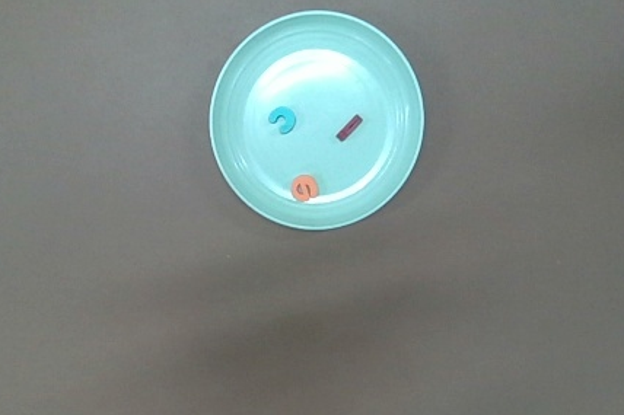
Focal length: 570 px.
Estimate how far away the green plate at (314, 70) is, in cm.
51.5
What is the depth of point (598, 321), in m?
0.587
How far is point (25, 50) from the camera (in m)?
0.530
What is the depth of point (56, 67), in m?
0.533
